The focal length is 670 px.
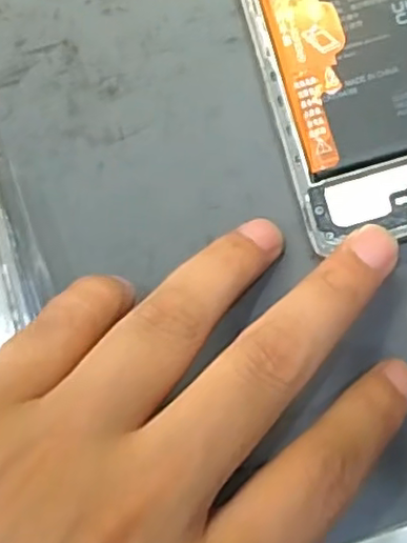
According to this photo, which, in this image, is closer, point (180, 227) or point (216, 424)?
point (216, 424)

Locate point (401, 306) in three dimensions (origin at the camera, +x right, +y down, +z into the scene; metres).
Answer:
(0.054, 0.010, 0.181)

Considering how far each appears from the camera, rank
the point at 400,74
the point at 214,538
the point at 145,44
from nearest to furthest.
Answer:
the point at 214,538
the point at 400,74
the point at 145,44

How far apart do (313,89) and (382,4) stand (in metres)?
0.032

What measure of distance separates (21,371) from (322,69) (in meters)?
0.109

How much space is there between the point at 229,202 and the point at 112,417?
0.075 metres

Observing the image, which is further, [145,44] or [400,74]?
[145,44]

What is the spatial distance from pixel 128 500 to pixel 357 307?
0.217 feet

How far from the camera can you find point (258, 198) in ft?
0.623

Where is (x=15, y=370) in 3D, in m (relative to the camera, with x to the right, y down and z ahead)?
(-0.038, 0.020, 0.146)

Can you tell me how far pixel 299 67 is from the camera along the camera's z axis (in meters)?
0.182

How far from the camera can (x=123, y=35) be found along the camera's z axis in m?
0.199

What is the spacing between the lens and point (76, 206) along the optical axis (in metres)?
0.198

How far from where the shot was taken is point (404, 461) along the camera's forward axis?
0.177 metres

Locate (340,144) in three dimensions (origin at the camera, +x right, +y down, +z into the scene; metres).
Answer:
(0.037, -0.035, 0.179)

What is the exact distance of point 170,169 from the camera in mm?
195

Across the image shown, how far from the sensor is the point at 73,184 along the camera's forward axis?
199 mm

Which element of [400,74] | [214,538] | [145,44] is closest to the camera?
[214,538]

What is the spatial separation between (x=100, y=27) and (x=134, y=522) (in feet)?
0.455

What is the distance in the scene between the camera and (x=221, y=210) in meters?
0.191

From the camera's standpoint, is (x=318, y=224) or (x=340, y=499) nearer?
(x=340, y=499)

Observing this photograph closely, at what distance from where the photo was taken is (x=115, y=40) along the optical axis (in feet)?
0.653

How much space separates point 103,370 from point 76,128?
8.5 centimetres
